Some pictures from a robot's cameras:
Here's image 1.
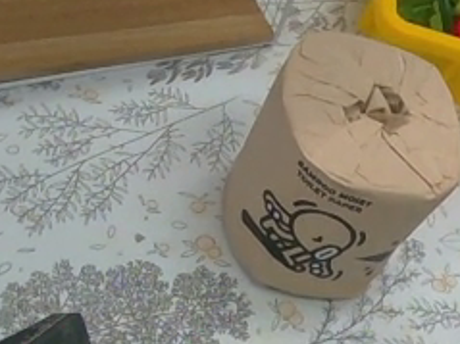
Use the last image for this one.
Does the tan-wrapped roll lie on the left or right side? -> Right
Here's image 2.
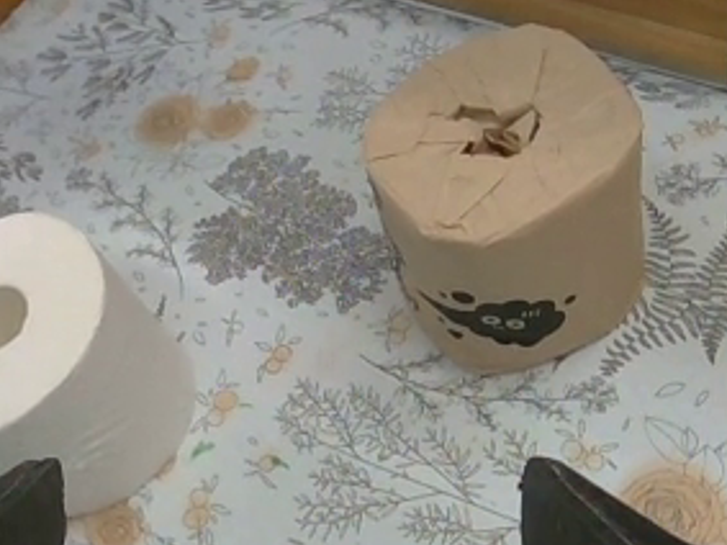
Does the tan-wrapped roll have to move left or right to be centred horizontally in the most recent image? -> Left
